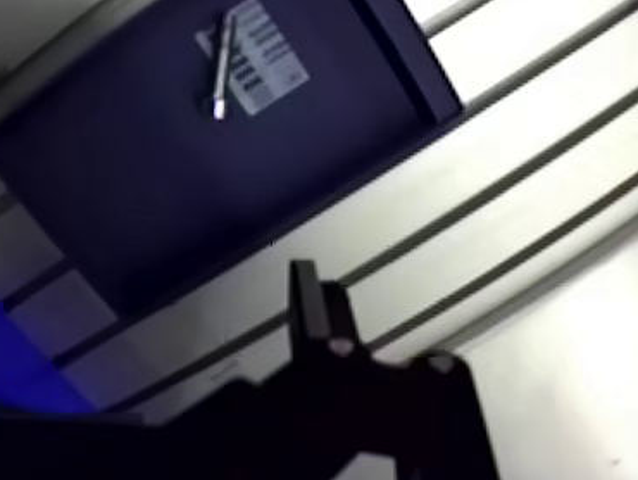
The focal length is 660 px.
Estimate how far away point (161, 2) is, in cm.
30.8
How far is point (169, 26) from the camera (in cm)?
31.3
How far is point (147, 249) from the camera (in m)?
0.36
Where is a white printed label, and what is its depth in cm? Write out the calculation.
Position in the image: (266, 73)
Opposite edges: (234, 29), (279, 97)
Size in the image = sqrt((279 - 234)**2 + (97 - 29)**2) = 82 px
Real size ~ 4.0 cm
Depth = focal length * real size / size in the image = 660 * 4.0 / 82 = 32.2 cm
